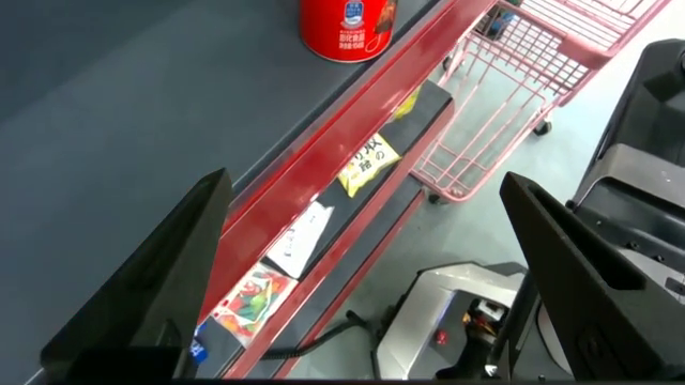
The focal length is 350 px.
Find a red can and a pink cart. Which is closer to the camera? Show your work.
Red can: at (346, 26), depth ≈ 21.0 cm
Pink cart: at (538, 46), depth ≈ 62.4 cm
Depths: 21.0 < 62.4
Answer: red can
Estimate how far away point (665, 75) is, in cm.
41.7
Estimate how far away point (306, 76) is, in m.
0.225
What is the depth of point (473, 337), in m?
0.868
